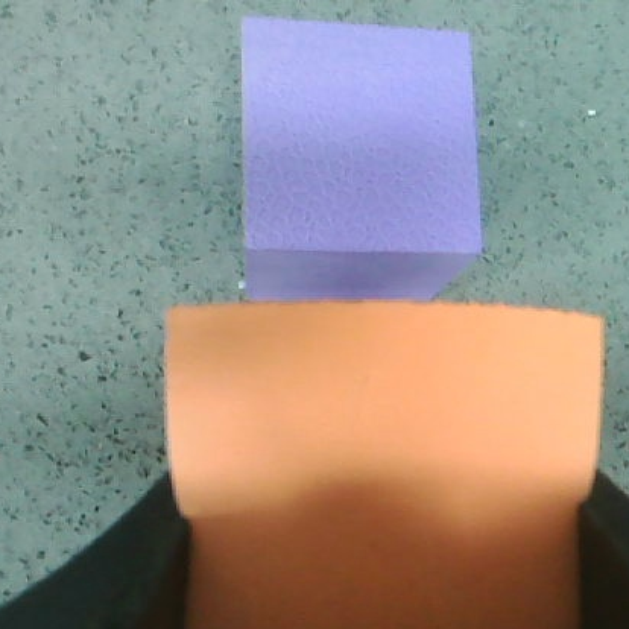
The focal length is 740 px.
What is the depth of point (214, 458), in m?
0.093
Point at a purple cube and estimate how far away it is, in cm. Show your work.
Position in the image: (363, 181)
Endpoints: (245, 160), (476, 156)
Apparent size = sqrt((476 - 245)^2 + (160 - 156)^2) = 231 px
True size ≈ 5.9 cm
Distance = focal length * true size / apparent size = 740 * 5.9 / 231 = 18.9 cm
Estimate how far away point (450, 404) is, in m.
0.095
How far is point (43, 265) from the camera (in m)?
0.230
